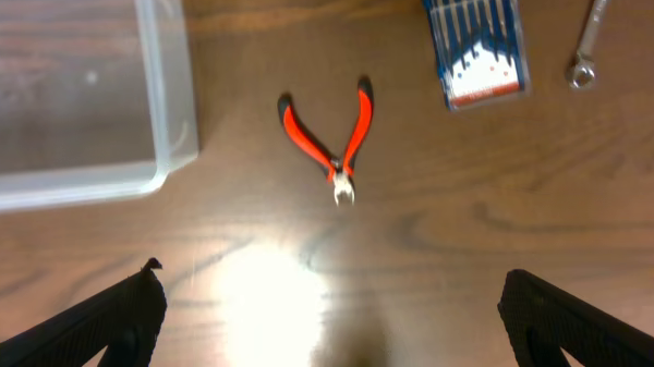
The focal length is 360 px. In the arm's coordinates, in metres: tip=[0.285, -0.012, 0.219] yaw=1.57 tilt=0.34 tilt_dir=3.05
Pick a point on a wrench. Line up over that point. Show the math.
Wrench: pixel (580, 73)
Where the gripper would land: (322, 185)
Error right in the image ≈ 0.232 m
Error up in the image ≈ 0.103 m
Image right, in the arm's axes = (cos(yaw), sin(yaw)) = (cos(1.57), sin(1.57)) = (0.001, 1.000)
Image up, in the arm's axes = (-sin(yaw), cos(yaw)) = (-1.000, 0.001)
Move = error right · image right + error up · image up = 0.232 · (0.001, 1.000) + 0.103 · (-1.000, 0.001) = (-0.103, 0.232) m
New position = tip + move = (0.285, -0.012) + (-0.103, 0.232) = (0.182, 0.220) m
Distance to move = √((-0.103)² + 0.232²) = 0.254 m
Lined up already (within 0.02 m)? 0.254 ≥ 0.02, so no
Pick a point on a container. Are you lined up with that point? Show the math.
Container: pixel (91, 122)
Where the gripper would land: (322, 185)
Error right in the image ≈ -0.206 m
Error up in the image ≈ 0.056 m
Image right, in the arm's axes = (cos(yaw), sin(yaw)) = (cos(1.57), sin(1.57)) = (0.001, 1.000)
Image up, in the arm's axes = (-sin(yaw), cos(yaw)) = (-1.000, 0.001)
Move = error right · image right + error up · image up = -0.206 · (0.001, 1.000) + 0.056 · (-1.000, 0.001) = (-0.056, -0.206) m
New position = tip + move = (0.285, -0.012) + (-0.056, -0.206) = (0.229, -0.218) m
Distance to move = √((-0.056)² + (-0.206)²) = 0.213 m
Lined up (within 0.02 m)? 0.213 ≥ 0.02, so no
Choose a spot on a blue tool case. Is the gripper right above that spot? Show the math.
Blue tool case: pixel (469, 0)
Where the gripper would land: (322, 185)
Error right in the image ≈ 0.126 m
Error up in the image ≈ 0.163 m
Image right, in the arm's axes = (cos(yaw), sin(yaw)) = (cos(1.57), sin(1.57)) = (0.001, 1.000)
Image up, in the arm's axes = (-sin(yaw), cos(yaw)) = (-1.000, 0.001)
Move = error right · image right + error up · image up = 0.126 · (0.001, 1.000) + 0.163 · (-1.000, 0.001) = (-0.163, 0.126) m
New position = tip + move = (0.285, -0.012) + (-0.163, 0.126) = (0.122, 0.114) m
Distance to move = √((-0.163)² + 0.126²) = 0.206 m
Lined up (within 0.02 m)? 0.206 ≥ 0.02, so no
